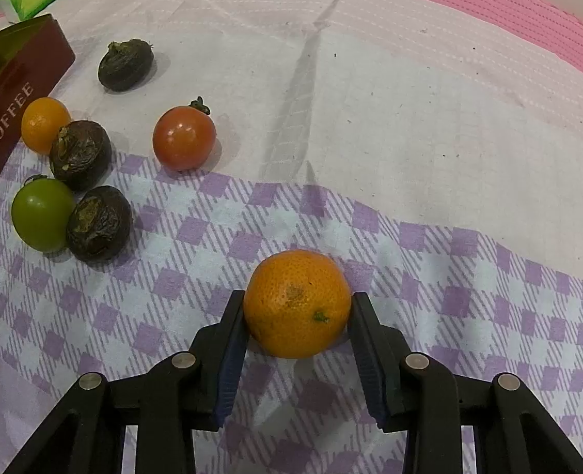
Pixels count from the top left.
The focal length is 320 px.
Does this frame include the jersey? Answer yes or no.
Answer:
No.
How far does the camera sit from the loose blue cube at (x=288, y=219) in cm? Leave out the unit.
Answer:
Loose blue cube not found.
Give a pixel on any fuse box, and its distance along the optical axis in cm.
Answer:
Not in view.
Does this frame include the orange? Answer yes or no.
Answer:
Yes.
